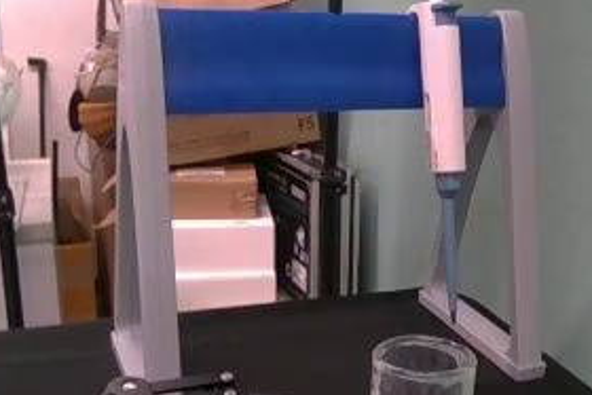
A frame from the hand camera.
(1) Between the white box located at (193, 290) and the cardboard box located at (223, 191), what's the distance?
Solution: I get 9 inches.
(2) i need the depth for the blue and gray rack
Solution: The camera is 21 inches from the blue and gray rack.
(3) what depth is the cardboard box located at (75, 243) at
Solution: I'd estimate 82 inches.
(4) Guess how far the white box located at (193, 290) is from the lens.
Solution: Estimated at 68 inches.
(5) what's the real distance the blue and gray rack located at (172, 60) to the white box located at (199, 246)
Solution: I get 48 inches.
